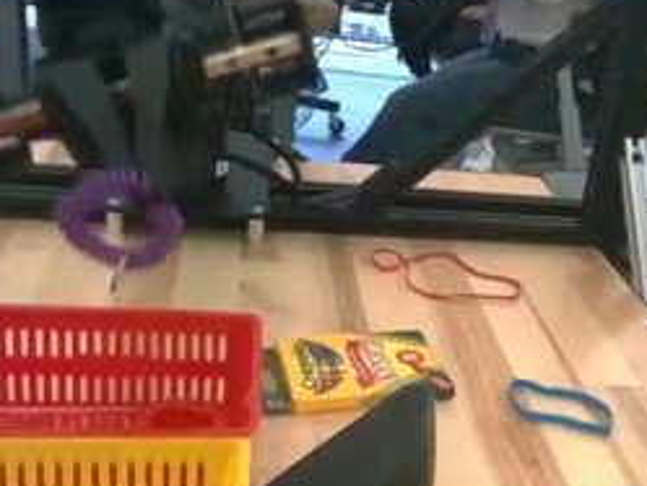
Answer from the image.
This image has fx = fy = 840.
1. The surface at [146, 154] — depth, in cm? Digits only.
39.7
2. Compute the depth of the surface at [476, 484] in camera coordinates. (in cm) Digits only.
44.1
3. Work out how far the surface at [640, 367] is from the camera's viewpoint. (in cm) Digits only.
55.8
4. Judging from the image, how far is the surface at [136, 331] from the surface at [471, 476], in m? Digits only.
0.195
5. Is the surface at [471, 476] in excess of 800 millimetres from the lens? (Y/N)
N
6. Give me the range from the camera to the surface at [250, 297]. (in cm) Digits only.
62.1
